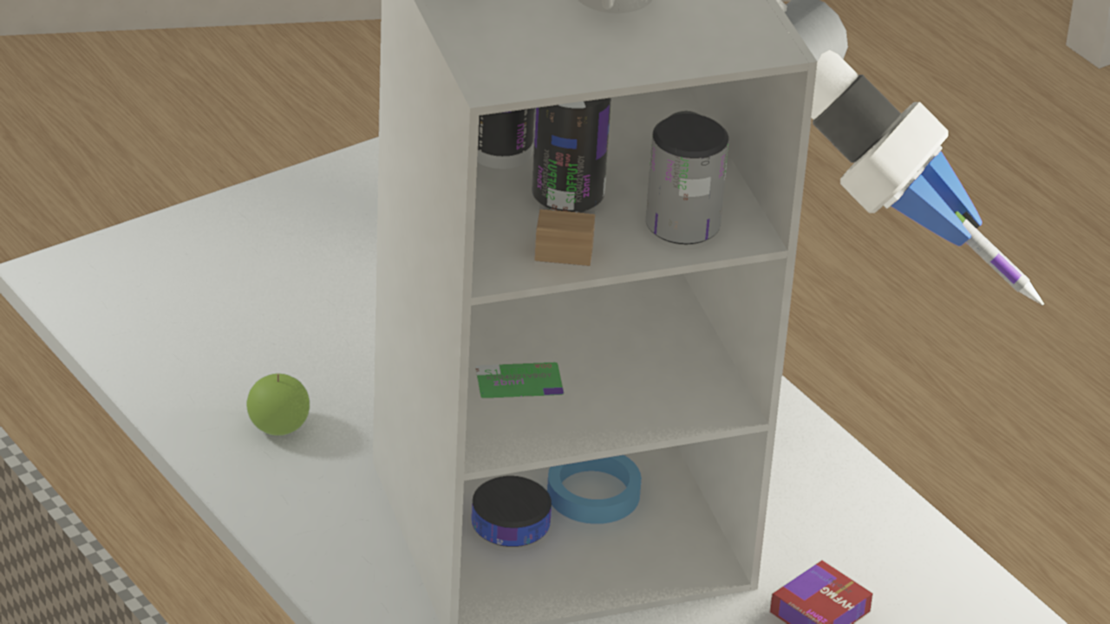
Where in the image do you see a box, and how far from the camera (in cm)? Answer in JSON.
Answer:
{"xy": [821, 598], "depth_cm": 349.8}

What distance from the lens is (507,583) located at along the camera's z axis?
3.522 m

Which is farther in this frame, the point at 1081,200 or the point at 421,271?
the point at 1081,200

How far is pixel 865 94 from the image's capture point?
354.3cm

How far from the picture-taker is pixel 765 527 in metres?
3.627

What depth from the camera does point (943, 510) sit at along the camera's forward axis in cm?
510.7

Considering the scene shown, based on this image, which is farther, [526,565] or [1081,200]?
[1081,200]

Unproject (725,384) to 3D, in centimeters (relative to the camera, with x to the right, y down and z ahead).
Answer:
(17.6, 7.5, 345.6)

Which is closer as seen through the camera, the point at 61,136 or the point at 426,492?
the point at 426,492

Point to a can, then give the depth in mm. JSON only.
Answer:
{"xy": [511, 510], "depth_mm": 3562}

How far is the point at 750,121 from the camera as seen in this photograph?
10.911 ft

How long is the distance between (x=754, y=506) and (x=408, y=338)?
0.403 metres

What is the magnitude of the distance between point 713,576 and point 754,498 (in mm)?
113

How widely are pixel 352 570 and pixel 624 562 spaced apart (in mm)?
288

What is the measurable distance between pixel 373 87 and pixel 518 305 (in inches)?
96.97

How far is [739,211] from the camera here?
332.4 centimetres

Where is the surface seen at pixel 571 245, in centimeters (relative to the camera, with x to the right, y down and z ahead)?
(1.5, -6.4, 322.6)

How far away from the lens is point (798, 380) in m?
5.344

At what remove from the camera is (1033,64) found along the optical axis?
6.126m
